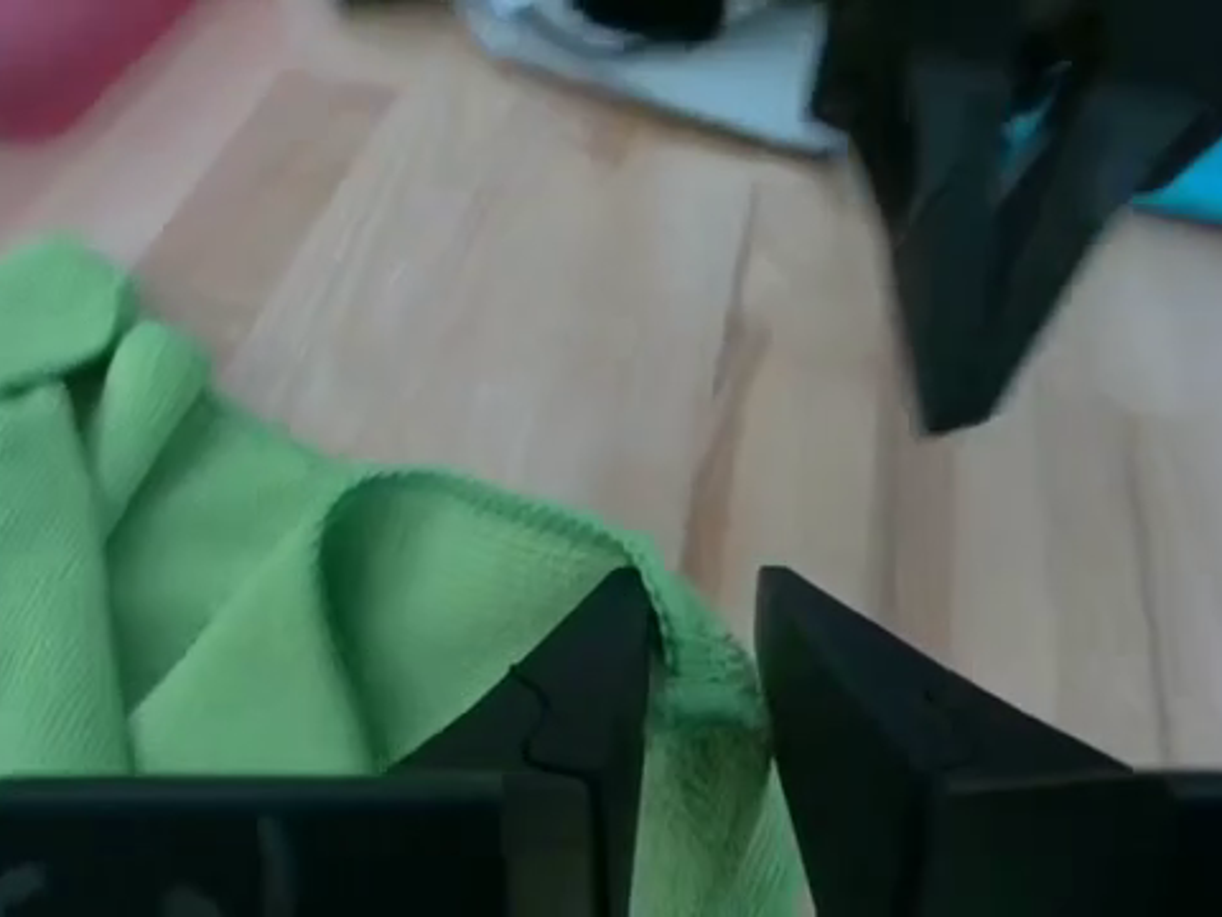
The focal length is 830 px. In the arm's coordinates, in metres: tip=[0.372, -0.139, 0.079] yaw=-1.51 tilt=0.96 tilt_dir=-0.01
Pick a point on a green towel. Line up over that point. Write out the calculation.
Green towel: pixel (141, 594)
Spot straight below the gripper: (641, 780)
Gap right in the picture ≈ -0.117 m
Gap up in the picture ≈ 0.037 m
Picture right, in the arm's axes = (cos(yaw), sin(yaw)) = (cos(-1.51), sin(-1.51)) = (0.061, -0.998)
Picture up, in the arm's axes = (-sin(yaw), cos(yaw)) = (0.998, 0.061)
Move = gap right × picture right + gap up × picture up = -0.117 × (0.061, -0.998) + 0.037 × (0.998, 0.061) = (0.030, 0.119) m
Target = tip + move = (0.372, -0.139) + (0.030, 0.119) = (0.402, -0.020) m
Distance to move = √(0.030² + 0.119²) = 0.123 m
Lined up before moving (within 0.02 m)? 0.123 ≥ 0.02, so no
